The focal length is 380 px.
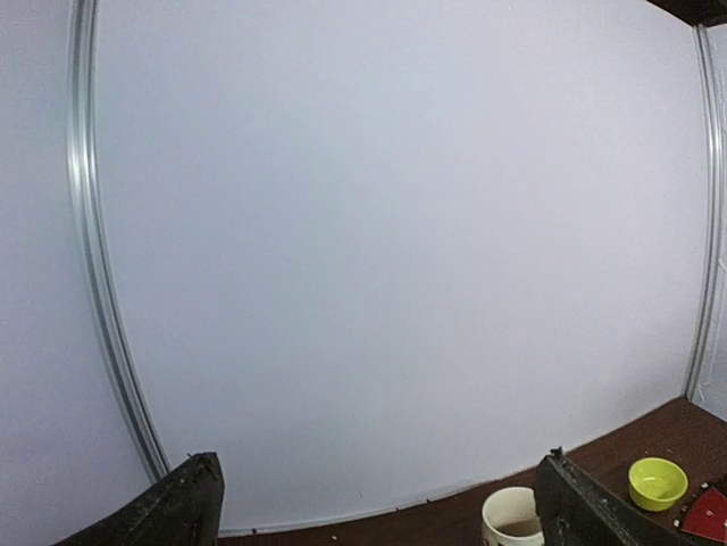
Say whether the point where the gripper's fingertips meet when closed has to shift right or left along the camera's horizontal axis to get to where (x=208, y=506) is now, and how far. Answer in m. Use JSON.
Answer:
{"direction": "left", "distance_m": 0.045}

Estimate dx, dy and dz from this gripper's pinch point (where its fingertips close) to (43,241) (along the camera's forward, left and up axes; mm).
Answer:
(193, 338, 96)

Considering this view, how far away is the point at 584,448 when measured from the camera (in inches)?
26.03

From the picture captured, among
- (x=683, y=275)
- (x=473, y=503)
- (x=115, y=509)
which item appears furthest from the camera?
(x=683, y=275)

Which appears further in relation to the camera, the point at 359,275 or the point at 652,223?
the point at 652,223

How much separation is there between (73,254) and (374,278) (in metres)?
0.381

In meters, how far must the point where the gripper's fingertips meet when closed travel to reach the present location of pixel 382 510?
0.593

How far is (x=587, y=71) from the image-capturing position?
0.500 m

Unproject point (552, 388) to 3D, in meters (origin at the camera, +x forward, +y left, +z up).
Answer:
(0.617, -0.319, -0.186)

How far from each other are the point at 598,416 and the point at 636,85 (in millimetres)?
658

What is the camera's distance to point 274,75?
408 millimetres

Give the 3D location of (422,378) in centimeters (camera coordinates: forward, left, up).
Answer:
(54.6, -6.9, -13.7)

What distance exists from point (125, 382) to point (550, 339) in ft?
2.137

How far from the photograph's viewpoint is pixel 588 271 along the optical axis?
1.918ft

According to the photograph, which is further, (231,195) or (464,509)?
(464,509)

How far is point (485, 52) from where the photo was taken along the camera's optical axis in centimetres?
45.8

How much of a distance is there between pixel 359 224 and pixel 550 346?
1.256 ft

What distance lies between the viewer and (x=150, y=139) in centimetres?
38.8

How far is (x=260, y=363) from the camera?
484 millimetres

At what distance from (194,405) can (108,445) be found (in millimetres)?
139

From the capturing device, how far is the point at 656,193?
0.593 metres

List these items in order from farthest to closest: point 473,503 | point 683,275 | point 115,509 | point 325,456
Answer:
point 683,275
point 473,503
point 325,456
point 115,509

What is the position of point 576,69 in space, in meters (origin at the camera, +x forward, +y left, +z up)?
(0.495, -0.328, 0.347)

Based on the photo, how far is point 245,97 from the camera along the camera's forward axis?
1.334 ft

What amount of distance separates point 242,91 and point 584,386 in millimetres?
743

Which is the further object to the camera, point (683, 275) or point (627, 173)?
point (683, 275)

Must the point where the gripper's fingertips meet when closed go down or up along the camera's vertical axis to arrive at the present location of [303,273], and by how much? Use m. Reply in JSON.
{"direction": "up", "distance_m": 0.066}
